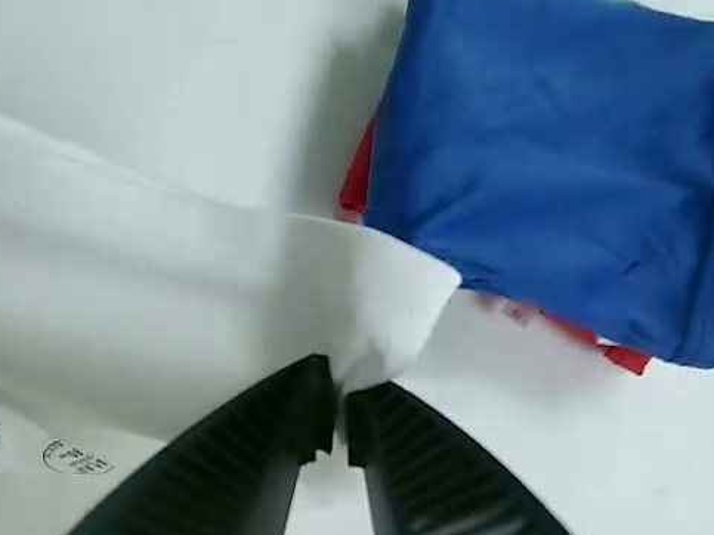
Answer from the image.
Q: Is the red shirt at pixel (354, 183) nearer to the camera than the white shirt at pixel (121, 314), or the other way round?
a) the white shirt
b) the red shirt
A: a
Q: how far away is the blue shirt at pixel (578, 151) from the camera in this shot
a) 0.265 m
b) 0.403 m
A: a
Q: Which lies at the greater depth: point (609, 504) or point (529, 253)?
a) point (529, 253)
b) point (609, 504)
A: b
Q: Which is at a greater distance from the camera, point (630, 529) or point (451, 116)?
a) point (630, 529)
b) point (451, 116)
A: a
